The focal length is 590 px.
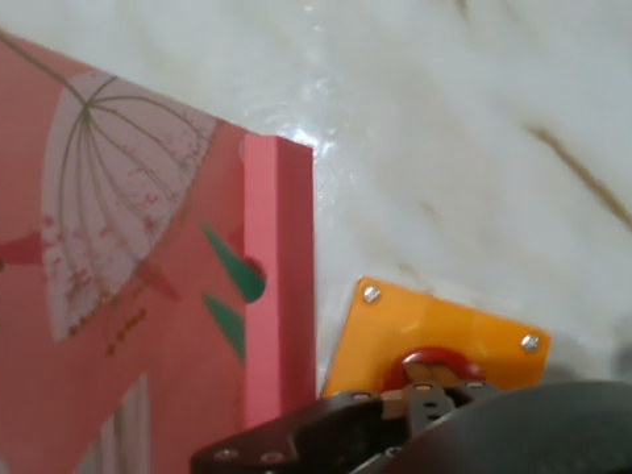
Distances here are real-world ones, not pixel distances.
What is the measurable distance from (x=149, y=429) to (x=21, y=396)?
0.06 m

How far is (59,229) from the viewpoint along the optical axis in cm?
18.4

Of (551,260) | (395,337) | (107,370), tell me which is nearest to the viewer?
(107,370)

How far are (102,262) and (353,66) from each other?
0.552 feet

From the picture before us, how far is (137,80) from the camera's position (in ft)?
1.00

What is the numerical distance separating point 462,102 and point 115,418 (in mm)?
216

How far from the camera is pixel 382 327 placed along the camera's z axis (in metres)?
0.23

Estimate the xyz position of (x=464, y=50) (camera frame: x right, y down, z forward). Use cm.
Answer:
(7.5, -9.5, 30.2)

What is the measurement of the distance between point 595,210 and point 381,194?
107 millimetres

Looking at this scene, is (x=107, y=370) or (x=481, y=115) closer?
(x=107, y=370)

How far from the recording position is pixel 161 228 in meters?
0.23

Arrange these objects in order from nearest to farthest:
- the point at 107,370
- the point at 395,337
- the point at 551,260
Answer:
1. the point at 107,370
2. the point at 395,337
3. the point at 551,260

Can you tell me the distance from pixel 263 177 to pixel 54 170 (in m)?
0.11

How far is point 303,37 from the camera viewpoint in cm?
30.5

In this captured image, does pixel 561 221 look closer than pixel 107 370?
No

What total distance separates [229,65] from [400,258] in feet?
0.43

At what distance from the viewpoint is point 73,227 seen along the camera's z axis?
0.617 ft

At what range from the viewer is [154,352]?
0.22 m

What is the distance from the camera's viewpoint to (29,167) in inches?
6.89

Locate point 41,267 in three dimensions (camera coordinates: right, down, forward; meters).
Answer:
(-0.081, 0.009, 0.177)

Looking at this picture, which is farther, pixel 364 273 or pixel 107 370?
pixel 364 273

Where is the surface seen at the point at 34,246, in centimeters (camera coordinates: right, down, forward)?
(-8.2, 0.3, 17.5)

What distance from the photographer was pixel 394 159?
301mm
